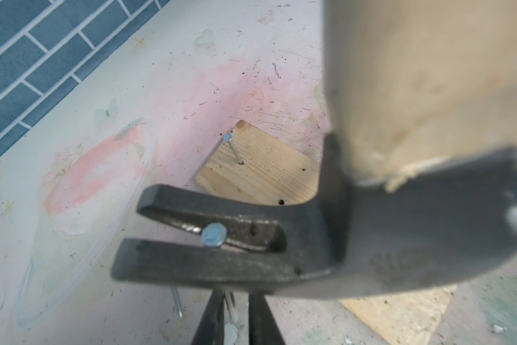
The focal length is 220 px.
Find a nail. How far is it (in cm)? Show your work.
Location: (239, 159)
Edges: (226, 134), (238, 164)
Apparent size = √((238 − 226)² + (164 − 134)²) = 32 px
True size ≈ 3.2 cm
Depth = focal length × true size ÷ apparent size = 220 × 3.2 ÷ 32 = 22.0 cm
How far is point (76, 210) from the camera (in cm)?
29.2
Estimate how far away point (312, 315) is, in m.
0.18
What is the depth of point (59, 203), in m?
0.30
